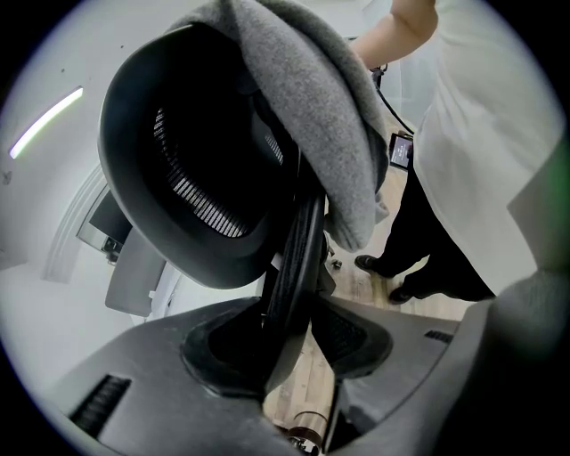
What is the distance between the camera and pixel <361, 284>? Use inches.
approx. 36.3 in
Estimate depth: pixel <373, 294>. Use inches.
approx. 33.5 in
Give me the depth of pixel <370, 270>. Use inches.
approx. 36.1 in
